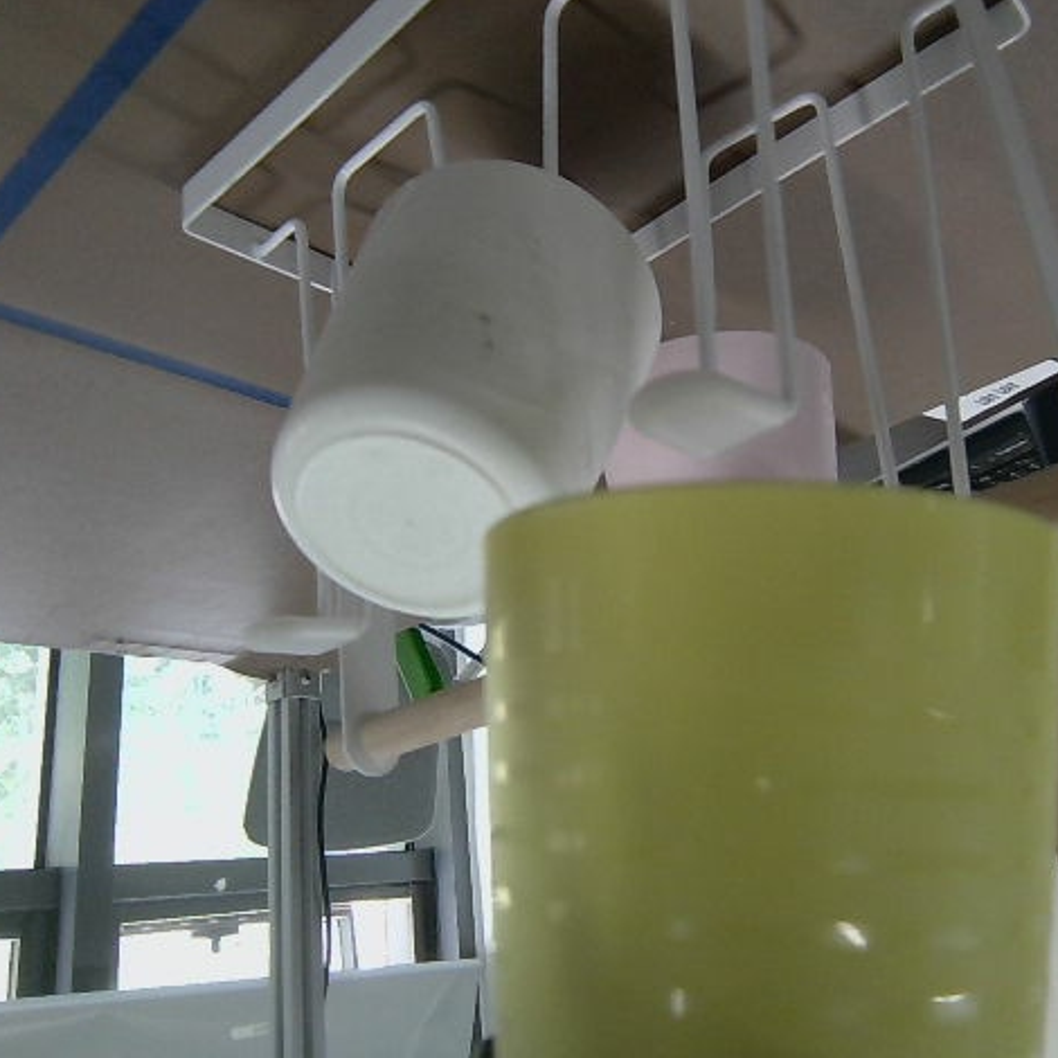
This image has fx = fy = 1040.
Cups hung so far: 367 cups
What length does the white cup at <462, 383> have (inches)? Reply in plain English.
Approximately 4.0 in.
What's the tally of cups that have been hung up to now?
367 cups
Do you know how wide the white cup at <462, 383> is (inches)? Reply in plain English.
2.4 in wide.
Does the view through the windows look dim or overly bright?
Overly bright, nearly washed out
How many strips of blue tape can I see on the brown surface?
There are two blue strips.
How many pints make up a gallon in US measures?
There are eight pints in a US gallon.
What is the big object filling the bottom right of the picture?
It is a shiny yellow-green cup.
Find which of the yellow-green IKEA cup at <777, 766> and the white cup at <462, 383> lies farther from the camera. Reply in plain English.
The white cup lies farther out.
